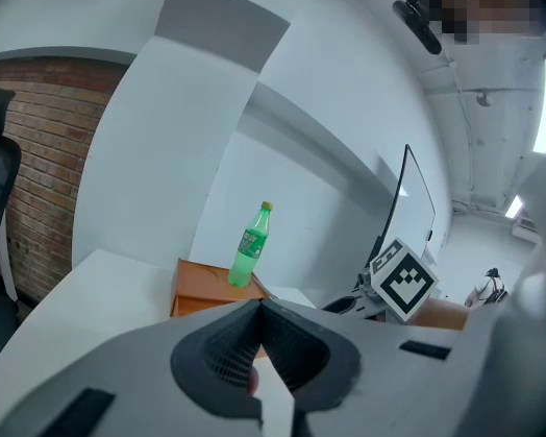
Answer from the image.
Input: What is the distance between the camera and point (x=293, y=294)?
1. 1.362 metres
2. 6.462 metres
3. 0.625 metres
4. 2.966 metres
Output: 3
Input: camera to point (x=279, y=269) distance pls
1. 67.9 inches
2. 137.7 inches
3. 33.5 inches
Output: 3
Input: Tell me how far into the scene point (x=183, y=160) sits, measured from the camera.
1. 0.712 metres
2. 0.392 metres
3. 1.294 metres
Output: 2
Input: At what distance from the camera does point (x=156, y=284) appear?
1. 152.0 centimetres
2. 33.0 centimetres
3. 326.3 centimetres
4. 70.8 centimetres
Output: 2
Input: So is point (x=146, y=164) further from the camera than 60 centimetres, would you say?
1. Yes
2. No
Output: 2
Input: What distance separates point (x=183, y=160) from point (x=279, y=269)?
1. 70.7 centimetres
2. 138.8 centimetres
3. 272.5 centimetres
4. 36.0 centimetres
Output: 1
